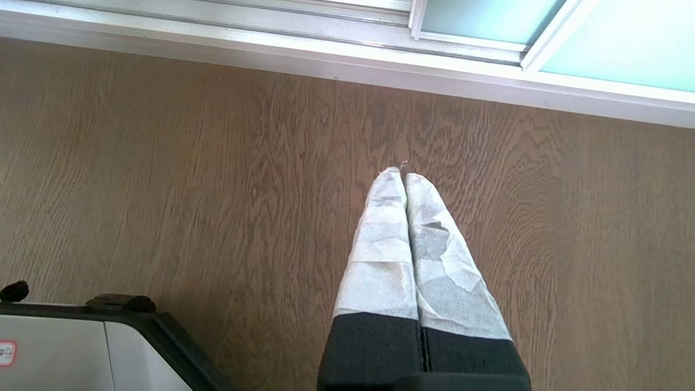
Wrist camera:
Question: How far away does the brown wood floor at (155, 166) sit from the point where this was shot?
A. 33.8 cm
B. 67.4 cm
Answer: B. 67.4 cm

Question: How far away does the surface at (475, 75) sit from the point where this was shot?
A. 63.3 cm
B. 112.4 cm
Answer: A. 63.3 cm

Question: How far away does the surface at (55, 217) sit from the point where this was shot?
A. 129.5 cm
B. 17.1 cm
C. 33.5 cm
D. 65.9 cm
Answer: D. 65.9 cm

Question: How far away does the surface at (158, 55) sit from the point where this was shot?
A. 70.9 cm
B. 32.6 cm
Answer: A. 70.9 cm

